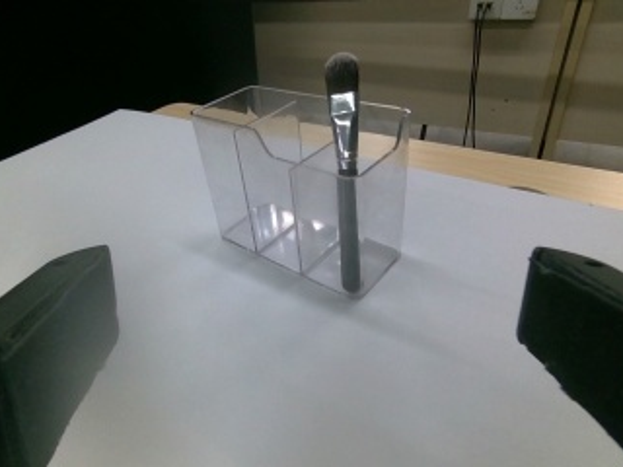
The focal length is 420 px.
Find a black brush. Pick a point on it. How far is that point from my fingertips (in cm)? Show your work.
Where the fingertips would meet: pixel (311, 257), depth ≈ 11.2 cm
Black brush: pixel (343, 63), depth ≈ 24.7 cm
Forward = object depth - fingertip depth = 24.7 - 11.2 = 13.5 cm
Right of the fingertips ≈ 3.0 cm
Down from the fingertips ≈ -10.6 cm
Total distance = sqrt(forward^2 + right^2 + down^2) = sqrt(13.5^2 + 3.0^2 + (-10.6)^2) = 17.4 cm
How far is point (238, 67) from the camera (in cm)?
130.5
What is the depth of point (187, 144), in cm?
48.9
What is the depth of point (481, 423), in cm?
18.8
